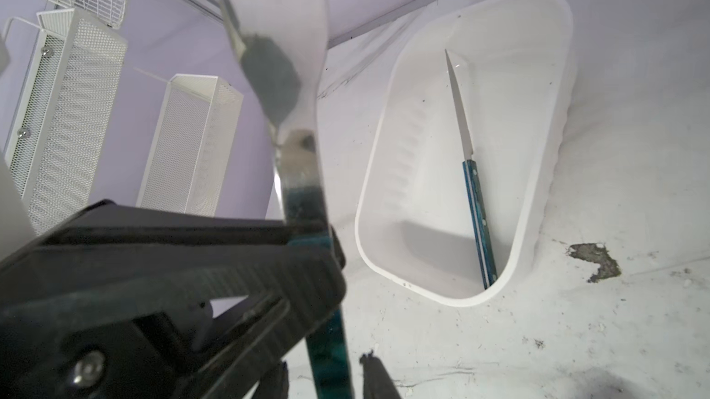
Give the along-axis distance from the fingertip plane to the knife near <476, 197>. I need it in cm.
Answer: 19.4 centimetres
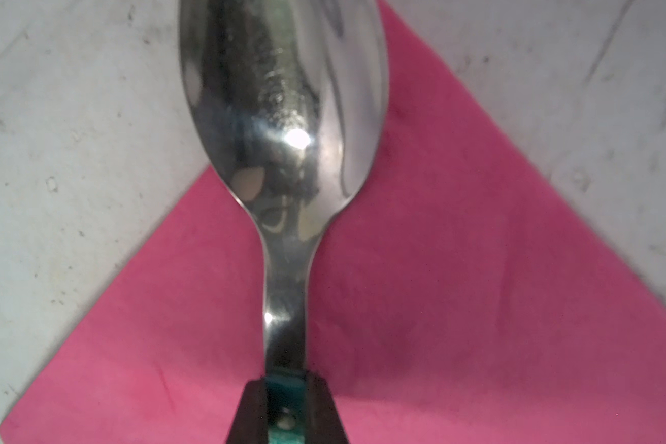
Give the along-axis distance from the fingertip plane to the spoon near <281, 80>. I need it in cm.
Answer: 1.3 centimetres
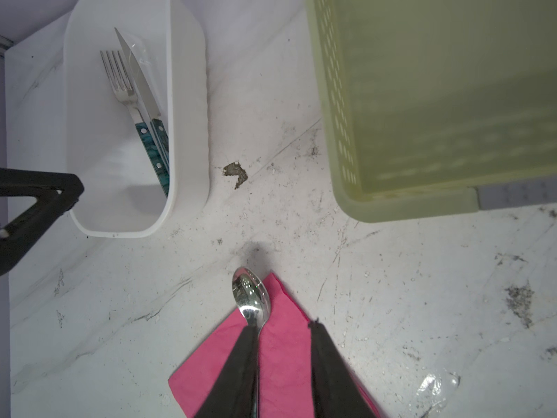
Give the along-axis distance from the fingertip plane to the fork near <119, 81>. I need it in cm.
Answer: 28.2 centimetres
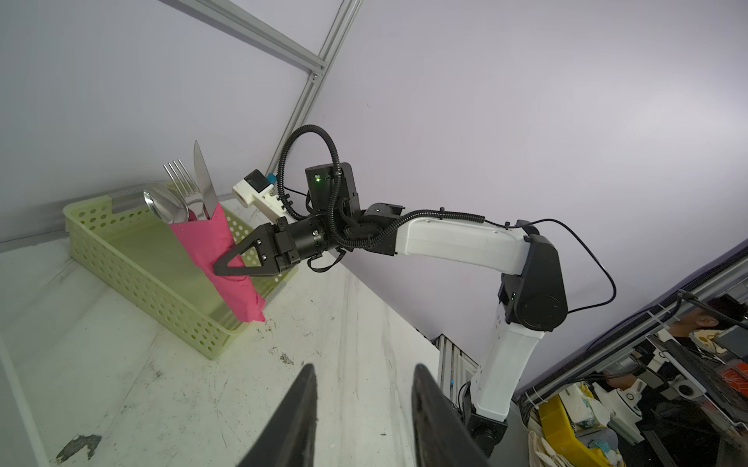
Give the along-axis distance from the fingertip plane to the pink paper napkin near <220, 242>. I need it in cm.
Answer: 25.8 centimetres
